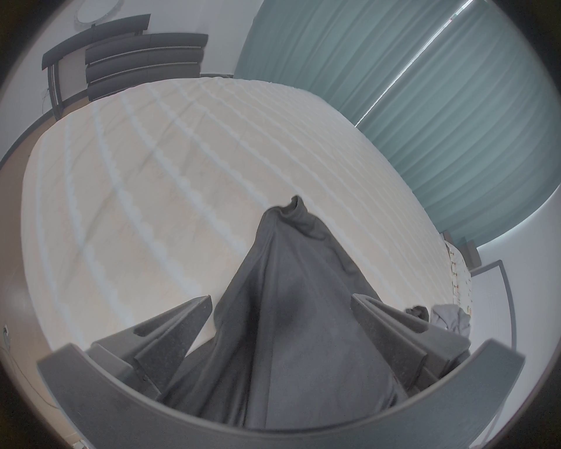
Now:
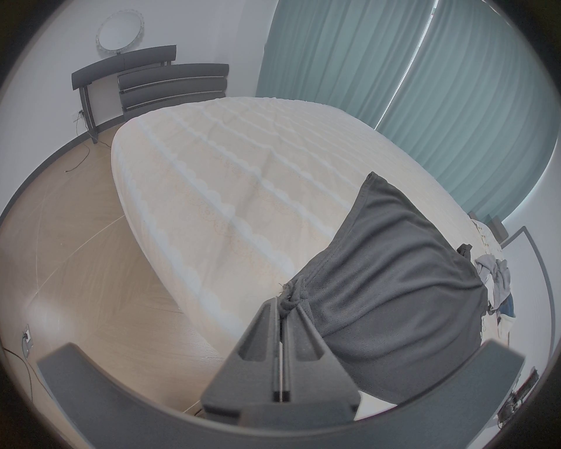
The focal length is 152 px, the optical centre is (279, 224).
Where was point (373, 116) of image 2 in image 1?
[357, 109]
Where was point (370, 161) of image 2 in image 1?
[310, 177]
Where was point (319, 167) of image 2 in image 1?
[178, 209]
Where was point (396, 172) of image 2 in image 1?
[352, 192]
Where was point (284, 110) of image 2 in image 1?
[213, 96]
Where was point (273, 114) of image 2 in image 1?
[187, 104]
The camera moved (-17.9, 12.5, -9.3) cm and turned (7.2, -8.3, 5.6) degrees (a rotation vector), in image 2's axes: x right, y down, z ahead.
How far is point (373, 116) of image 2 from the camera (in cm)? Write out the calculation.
In image 1: (357, 109)
Lens distortion: too large to triangulate
Depth ≈ 111.2 cm
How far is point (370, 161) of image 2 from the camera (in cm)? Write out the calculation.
In image 1: (310, 177)
Lens distortion: too large to triangulate
Depth ≈ 40.4 cm
